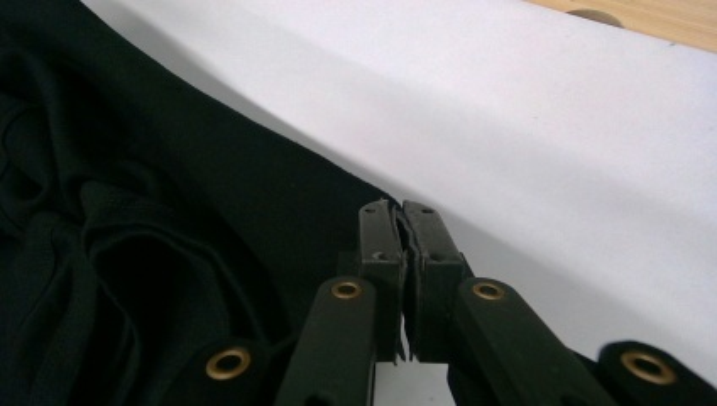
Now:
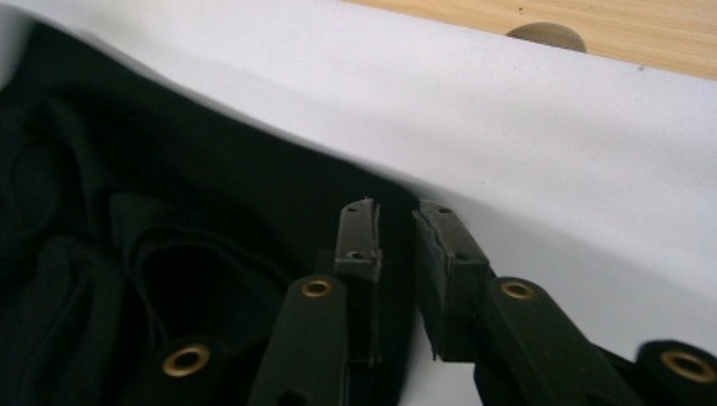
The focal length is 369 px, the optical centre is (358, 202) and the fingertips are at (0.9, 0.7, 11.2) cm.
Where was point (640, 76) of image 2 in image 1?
[669, 51]
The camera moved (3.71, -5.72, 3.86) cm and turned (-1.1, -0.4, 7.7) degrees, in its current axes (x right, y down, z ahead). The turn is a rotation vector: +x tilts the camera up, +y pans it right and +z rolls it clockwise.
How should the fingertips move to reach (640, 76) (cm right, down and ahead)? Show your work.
Same point in image 1: (669, 51)
Lens distortion: small
With the camera's turn undone = (669, 51) rotated by (1.1, 0.4, -7.7) degrees = (652, 1)
Parallax in y = 1 - 76 = -75 px
Pixels from centre = 1 - 202 = -201 px
Depth = (focal length * move down - pixels from centre * move ahead) / parallax = (369 * (-5.72) - (-201) * 3.86) / (-75) = (-2110.68 - (-775.86)) / (-75) = -1334.82 / (-75) = 17.8 cm
Right of the camera: about 13.8 cm
Down from the camera: about -6.1 cm
From the fingertips = (right, down, depth) - fingertips = (13.8, -6.1, 17.8) - (0.9, 0.7, 11.2) = (12.9, -6.8, 6.6) cm
Would the fingertips close on that exact spot? no
